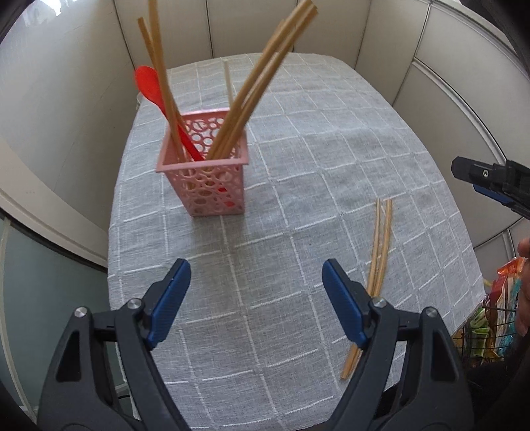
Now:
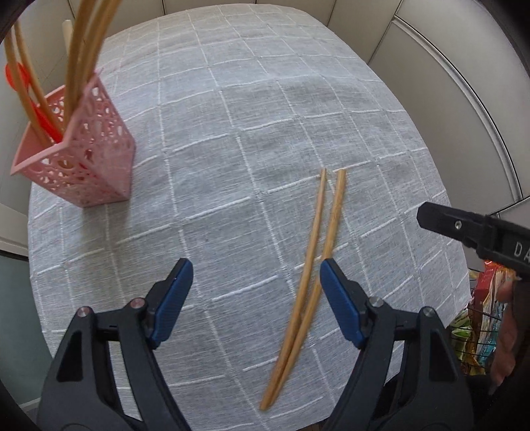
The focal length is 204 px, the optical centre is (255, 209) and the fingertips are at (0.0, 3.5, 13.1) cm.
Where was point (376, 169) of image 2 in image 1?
[409, 198]
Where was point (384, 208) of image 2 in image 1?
[417, 225]
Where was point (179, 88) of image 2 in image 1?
[268, 130]
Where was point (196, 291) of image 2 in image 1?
[303, 281]
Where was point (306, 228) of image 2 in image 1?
[370, 237]
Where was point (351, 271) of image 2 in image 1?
[399, 266]
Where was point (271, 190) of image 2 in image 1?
[348, 212]
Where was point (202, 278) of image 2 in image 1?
[307, 271]
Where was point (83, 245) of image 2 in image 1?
[194, 247]
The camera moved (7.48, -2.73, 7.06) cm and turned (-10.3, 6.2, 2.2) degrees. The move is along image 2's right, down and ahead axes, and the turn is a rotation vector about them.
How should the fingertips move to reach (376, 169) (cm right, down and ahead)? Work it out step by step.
Same point in image 1: (409, 198)
Lens distortion: too large to triangulate
Estimated depth ≈ 19.0 cm
Right of the camera ≈ 13.0 cm
Down from the camera ≈ -4.3 cm
From the fingertips = (right, down, depth) - fingertips = (13.0, -4.3, 19.0) - (0.0, 3.5, 13.1) = (13.0, -7.8, 5.9) cm
Between the fingers? no
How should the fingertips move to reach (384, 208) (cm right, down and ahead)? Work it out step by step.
Same point in image 1: (417, 225)
Lens distortion: too large to triangulate
Estimated depth ≈ 17.8 cm
Right of the camera ≈ 13.1 cm
Down from the camera ≈ -0.1 cm
From the fingertips = (right, down, depth) - fingertips = (13.1, -0.1, 17.8) - (0.0, 3.5, 13.1) = (13.1, -3.6, 4.7) cm
Between the fingers? no
